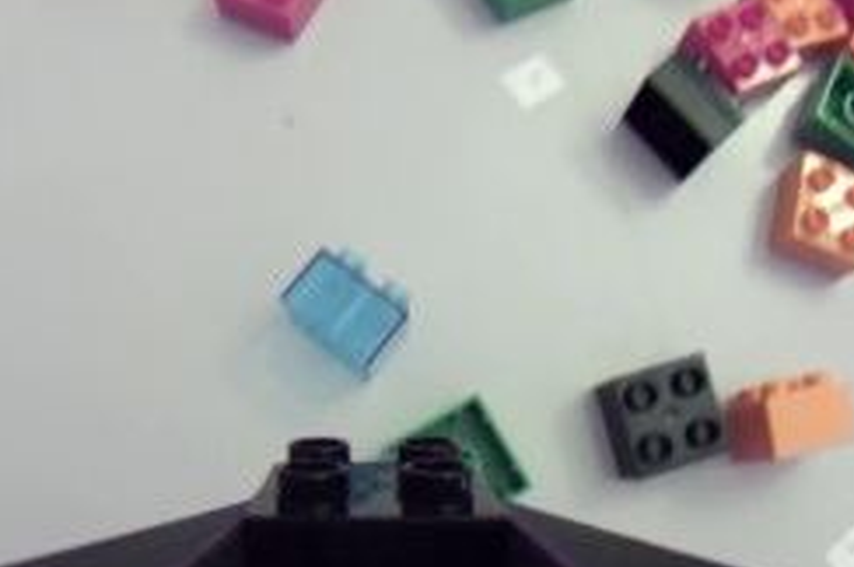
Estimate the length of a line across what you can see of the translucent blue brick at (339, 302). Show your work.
Real size ≈ 3.1 cm
Edges: (302, 274), (391, 342)
Size in the image = √((391 - 302)² + (342 - 274)²) = 112 px
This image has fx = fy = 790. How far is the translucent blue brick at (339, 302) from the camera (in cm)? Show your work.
Distance = focal length · real size / size in the image = 790 · 3.1 / 112 = 21.9 cm
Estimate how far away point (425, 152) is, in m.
0.259
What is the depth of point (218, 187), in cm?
25.9
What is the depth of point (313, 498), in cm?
10.0
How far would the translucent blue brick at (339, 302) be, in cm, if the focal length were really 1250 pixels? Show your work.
Distance = focal length · real size / size in the image = 1250 · 3.1 / 112 = 34.6 cm
